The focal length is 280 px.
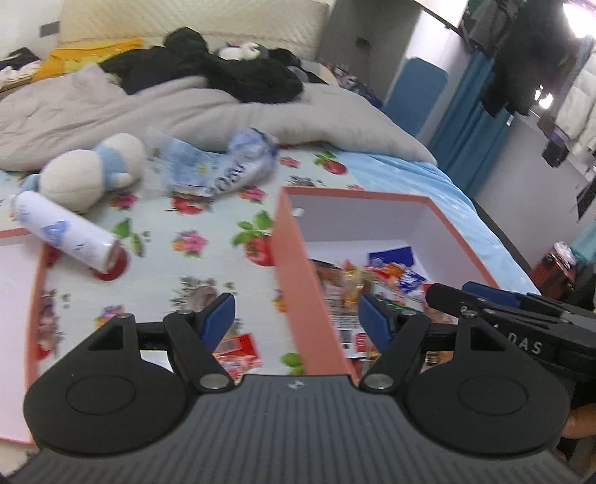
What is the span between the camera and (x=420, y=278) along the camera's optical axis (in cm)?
45.1

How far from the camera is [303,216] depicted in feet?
1.49

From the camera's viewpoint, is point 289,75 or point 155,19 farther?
point 155,19

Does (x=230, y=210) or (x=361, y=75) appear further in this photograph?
(x=361, y=75)

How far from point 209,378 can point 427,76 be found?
1913 millimetres

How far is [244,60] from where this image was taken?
920 mm

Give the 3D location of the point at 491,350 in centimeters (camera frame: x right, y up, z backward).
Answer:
(6.3, -3.7, -6.9)

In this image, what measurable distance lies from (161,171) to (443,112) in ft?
7.89

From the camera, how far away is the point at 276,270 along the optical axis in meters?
0.43

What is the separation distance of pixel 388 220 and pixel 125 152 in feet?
1.67

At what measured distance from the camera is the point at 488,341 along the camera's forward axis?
0.234 feet

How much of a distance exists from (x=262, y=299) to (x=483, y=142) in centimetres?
227.5

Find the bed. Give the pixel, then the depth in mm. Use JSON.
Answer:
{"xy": [209, 260], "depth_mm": 417}

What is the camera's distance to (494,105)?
109.9cm

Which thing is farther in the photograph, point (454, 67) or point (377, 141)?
point (454, 67)

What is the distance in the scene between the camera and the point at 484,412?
41 millimetres

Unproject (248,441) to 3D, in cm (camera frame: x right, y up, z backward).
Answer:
(-0.9, -3.9, -4.2)

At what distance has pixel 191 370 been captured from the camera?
63 mm
